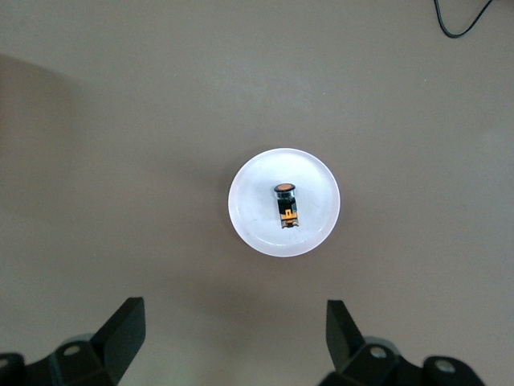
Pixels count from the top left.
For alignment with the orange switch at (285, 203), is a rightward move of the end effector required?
Yes
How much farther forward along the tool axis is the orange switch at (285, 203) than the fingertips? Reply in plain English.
Depth-wise, along the approach, the orange switch at (285, 203) lies in front of the fingers by 0.335 meters.
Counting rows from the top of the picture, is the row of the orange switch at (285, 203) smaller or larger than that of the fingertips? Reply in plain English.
The row number is smaller for the orange switch at (285, 203).
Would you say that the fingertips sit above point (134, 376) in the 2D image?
Yes.
